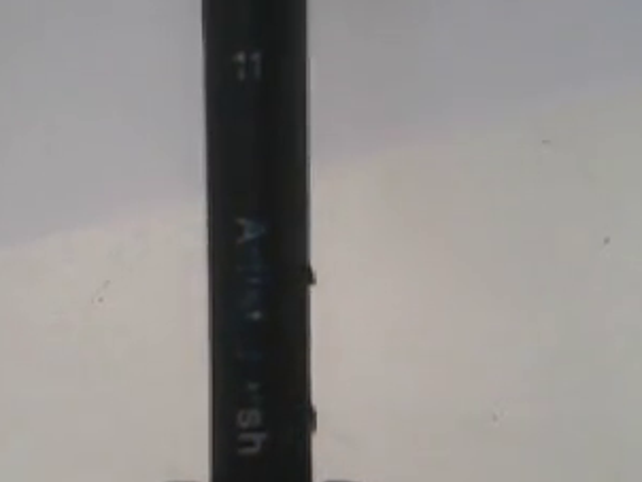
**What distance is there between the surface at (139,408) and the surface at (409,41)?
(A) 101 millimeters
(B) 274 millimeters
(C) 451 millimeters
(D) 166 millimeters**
(A) 101 millimeters

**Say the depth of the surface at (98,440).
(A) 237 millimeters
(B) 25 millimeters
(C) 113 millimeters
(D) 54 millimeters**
(A) 237 millimeters

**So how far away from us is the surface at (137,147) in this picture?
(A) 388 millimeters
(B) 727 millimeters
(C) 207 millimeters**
(C) 207 millimeters

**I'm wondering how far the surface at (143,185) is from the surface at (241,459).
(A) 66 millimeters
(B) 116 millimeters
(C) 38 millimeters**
(B) 116 millimeters

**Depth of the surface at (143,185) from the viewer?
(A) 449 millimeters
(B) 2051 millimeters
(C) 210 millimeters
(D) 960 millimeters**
(C) 210 millimeters

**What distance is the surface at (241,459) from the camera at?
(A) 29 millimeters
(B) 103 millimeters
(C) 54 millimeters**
(B) 103 millimeters

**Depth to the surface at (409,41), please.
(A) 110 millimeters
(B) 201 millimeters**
(B) 201 millimeters

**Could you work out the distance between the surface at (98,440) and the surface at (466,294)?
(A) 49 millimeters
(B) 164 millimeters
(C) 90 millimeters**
(C) 90 millimeters

